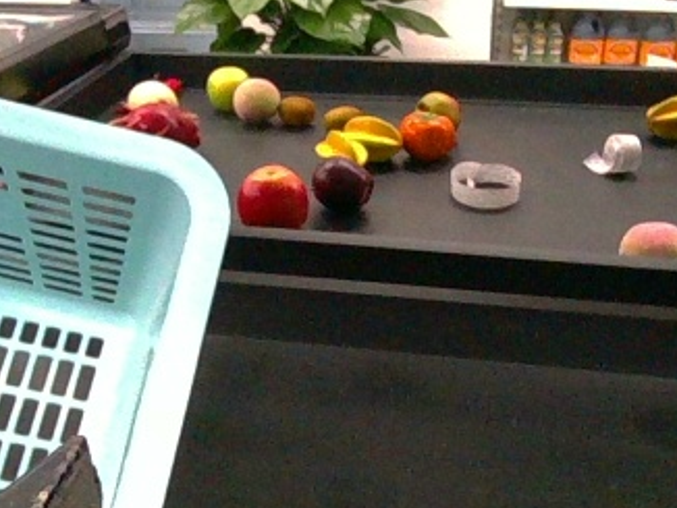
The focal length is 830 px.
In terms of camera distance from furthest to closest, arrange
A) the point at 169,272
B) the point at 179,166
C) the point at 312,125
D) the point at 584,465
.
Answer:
1. the point at 312,125
2. the point at 584,465
3. the point at 169,272
4. the point at 179,166

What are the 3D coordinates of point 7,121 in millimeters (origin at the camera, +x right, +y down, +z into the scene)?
(-140, -56, 353)

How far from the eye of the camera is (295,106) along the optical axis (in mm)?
1413

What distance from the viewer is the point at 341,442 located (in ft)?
2.422

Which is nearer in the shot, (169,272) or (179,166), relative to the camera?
(179,166)

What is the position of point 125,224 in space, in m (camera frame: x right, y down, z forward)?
(-0.103, -0.014, 0.404)

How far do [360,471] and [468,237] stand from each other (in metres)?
0.451

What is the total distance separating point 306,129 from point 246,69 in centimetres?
26.5

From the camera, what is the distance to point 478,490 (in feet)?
2.245

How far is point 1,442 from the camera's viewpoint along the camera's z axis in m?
0.469

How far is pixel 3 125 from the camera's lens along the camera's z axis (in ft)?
1.157

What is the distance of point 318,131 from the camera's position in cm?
139.6

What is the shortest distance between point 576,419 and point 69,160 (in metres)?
0.548

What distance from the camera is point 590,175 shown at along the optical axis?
1.229m

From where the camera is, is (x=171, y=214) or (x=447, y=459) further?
(x=447, y=459)

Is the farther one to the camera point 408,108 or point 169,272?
point 408,108

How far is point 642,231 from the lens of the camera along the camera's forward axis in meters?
0.974

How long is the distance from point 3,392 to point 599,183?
3.102 ft

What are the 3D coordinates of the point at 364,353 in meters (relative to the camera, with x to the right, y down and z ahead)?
(0.027, 0.103, 0.848)

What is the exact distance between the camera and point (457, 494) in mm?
680

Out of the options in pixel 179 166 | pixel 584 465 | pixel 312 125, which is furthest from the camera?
pixel 312 125

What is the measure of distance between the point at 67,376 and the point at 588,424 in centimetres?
47.4

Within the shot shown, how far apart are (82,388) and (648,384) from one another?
54.5 centimetres
